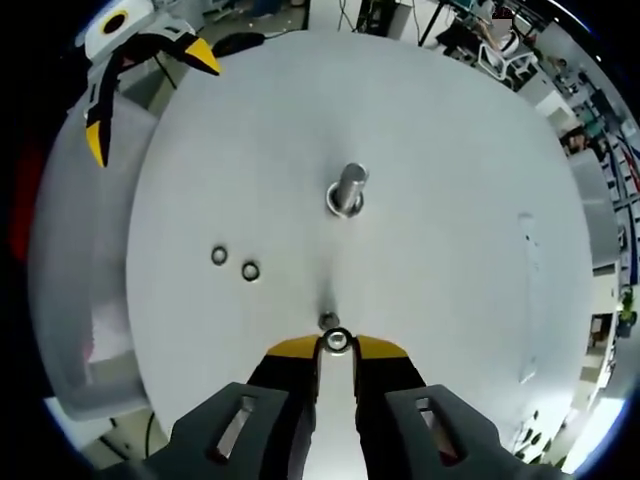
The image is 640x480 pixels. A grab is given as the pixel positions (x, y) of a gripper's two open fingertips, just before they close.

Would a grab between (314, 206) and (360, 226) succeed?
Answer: No

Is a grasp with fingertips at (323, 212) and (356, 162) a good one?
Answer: Yes

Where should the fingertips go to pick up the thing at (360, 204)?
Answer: [[326, 181], [370, 200]]

